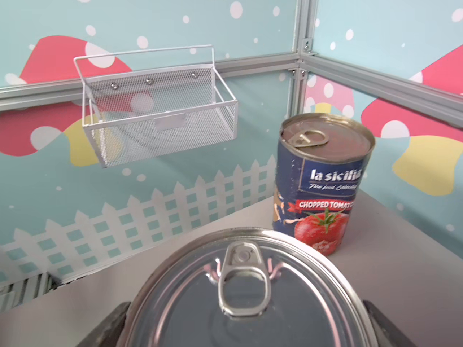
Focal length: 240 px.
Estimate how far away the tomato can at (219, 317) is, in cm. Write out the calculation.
Physical size ≈ 8.4 cm
Opposite edges: (126, 317), (369, 317)
Apparent size = 369 - 126 = 243 px
Depth = focal length · physical size / apparent size = 240 · 8.4 / 243 = 8.3 cm
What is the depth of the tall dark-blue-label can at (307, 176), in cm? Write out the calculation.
Physical size ≈ 6.5 cm
Opposite edges: (277, 166), (355, 193)
Apparent size = √((355 - 277)² + (193 - 166)²) = 83 px
Depth = focal length · physical size / apparent size = 240 · 6.5 / 83 = 18.8 cm
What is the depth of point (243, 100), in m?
0.627
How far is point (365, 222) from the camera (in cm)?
26.9
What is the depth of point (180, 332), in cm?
8.3
